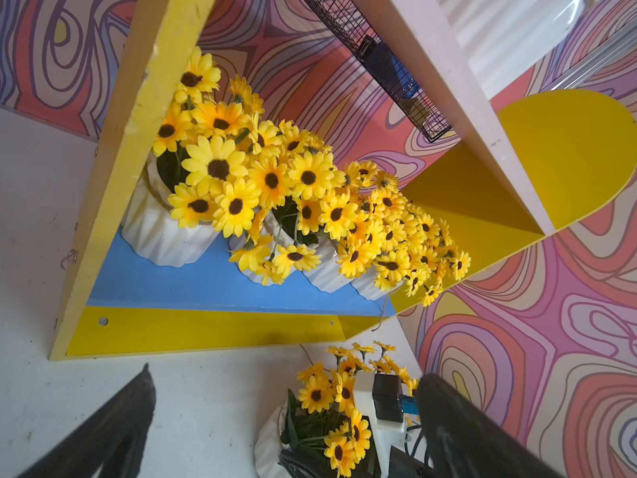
> how far left-right is the blue board at column 206, row 285 relative to the hand
Report lengths in cm. A rough figure will do.
left by 8cm
> How far should I advance the hand so its fingertips are level with the blue board at column 206, row 285? Report lengths in cm. A rough figure will do.
around 17cm
